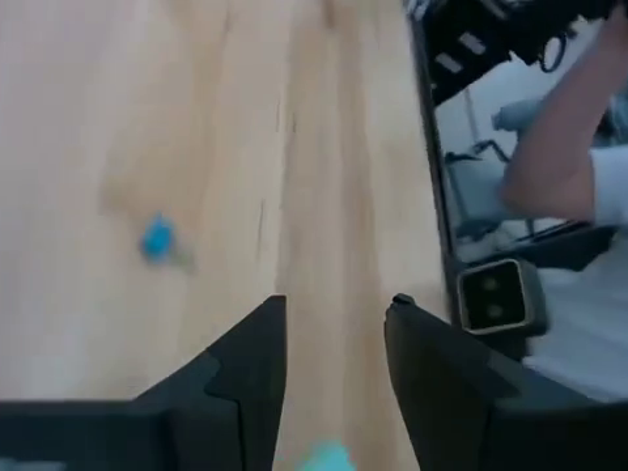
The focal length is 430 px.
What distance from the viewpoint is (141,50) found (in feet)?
0.735

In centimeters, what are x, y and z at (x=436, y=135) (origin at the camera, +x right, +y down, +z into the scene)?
(11.4, -9.4, 40.3)

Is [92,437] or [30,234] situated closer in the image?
[92,437]

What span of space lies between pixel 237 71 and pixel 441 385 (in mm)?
239

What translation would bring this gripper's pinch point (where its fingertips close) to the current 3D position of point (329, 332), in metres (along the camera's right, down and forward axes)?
(0.002, 0.033, 0.123)

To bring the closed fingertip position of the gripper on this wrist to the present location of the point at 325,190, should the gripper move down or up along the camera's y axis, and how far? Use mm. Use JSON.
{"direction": "up", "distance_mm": 49}

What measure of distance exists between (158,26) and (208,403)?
0.242 m

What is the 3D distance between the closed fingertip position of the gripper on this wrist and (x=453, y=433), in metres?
0.045

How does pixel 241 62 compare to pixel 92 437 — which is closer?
pixel 92 437

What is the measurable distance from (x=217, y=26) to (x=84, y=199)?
0.152m

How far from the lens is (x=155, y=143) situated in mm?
208

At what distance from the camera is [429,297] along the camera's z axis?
299mm

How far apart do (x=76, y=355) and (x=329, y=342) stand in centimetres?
12.5

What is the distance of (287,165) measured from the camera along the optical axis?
0.260 metres

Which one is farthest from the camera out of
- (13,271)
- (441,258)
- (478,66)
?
(478,66)

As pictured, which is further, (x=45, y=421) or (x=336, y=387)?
(x=336, y=387)

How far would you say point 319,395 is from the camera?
0.701 ft

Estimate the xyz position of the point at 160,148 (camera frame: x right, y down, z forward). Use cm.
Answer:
(-7.7, -4.4, 21.0)

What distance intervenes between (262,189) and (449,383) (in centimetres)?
18.5

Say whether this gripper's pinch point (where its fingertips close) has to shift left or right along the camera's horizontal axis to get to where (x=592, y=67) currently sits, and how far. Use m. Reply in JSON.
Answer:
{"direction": "right", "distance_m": 0.291}

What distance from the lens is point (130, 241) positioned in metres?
0.183

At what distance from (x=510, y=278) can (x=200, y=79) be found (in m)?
0.233

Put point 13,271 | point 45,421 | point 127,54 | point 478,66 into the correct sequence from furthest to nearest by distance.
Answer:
point 478,66 → point 127,54 → point 13,271 → point 45,421

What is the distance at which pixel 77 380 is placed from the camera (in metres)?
0.150

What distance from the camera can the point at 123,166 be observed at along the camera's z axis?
0.194 m

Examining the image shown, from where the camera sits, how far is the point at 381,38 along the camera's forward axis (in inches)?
15.85

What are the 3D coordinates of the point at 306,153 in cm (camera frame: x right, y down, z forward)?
(-0.5, -5.3, 27.5)
